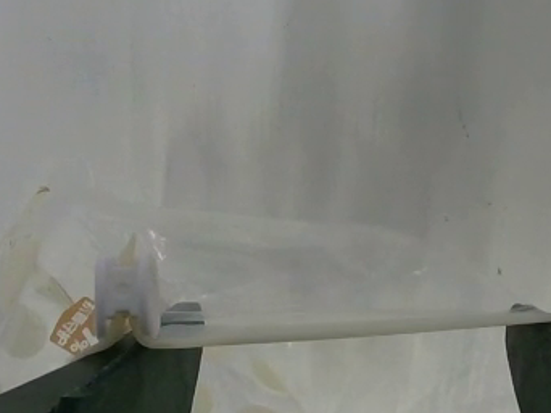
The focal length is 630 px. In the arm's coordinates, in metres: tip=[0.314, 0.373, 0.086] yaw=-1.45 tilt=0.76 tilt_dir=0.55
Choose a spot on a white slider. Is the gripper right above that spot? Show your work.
White slider: pixel (129, 275)
Where the gripper would land: (431, 257)
Offset right in the picture ≈ -0.028 m
Offset up in the picture ≈ 0.019 m (measured parallel to the ground, though from here the point appears below the landing spot)
Picture right, in the arm's axes = (cos(yaw), sin(yaw)) = (cos(-1.45), sin(-1.45)) = (0.121, -0.993)
Picture up, in the arm's axes = (-sin(yaw), cos(yaw)) = (0.993, 0.121)
Move = offset right × picture right + offset up × picture up = -0.028 × (0.121, -0.993) + 0.019 × (0.993, 0.121) = (0.015, 0.030) m
New position = tip + move = (0.314, 0.373) + (0.015, 0.030) = (0.329, 0.403) m
Length of the move = √(0.015² + 0.030²) = 0.034 m
Lined up (within 0.02 m)? 0.034 ≥ 0.02, so no
